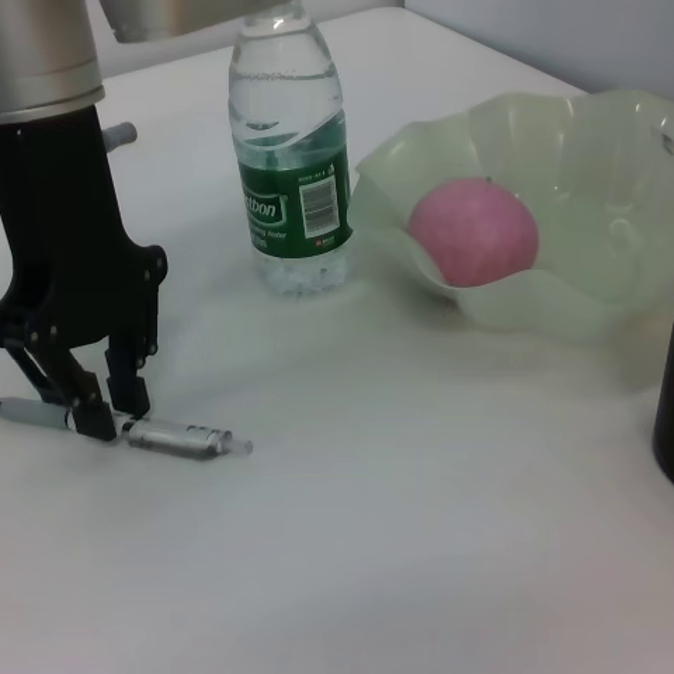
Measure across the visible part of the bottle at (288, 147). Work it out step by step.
Physical size ≈ 5.7 cm
Endpoints: (237, 155), (345, 140)
Size in the image = sqrt((345 - 237)^2 + (155 - 140)^2) = 109 px
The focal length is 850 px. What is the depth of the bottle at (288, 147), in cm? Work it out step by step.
Distance = focal length * physical size / size in the image = 850 * 5.7 / 109 = 44.4 cm
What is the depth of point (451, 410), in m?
0.394
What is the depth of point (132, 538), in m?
0.358
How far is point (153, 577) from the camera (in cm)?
34.1
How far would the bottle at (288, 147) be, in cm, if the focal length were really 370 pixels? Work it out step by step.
Distance = focal length * physical size / size in the image = 370 * 5.7 / 109 = 19.3 cm
